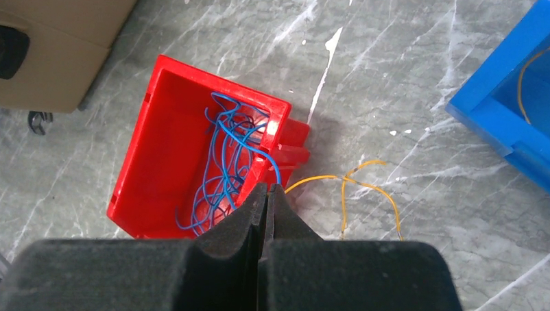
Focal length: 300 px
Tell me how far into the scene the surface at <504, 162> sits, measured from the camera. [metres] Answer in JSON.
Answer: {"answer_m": 0.197}
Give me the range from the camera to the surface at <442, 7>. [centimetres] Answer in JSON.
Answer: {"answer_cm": 21.6}
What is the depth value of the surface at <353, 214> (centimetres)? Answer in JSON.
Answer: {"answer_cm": 24.0}
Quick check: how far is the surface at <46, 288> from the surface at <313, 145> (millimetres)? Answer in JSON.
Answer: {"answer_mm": 233}
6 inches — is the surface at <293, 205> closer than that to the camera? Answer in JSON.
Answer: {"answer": false}
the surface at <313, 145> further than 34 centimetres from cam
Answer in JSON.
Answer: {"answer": false}
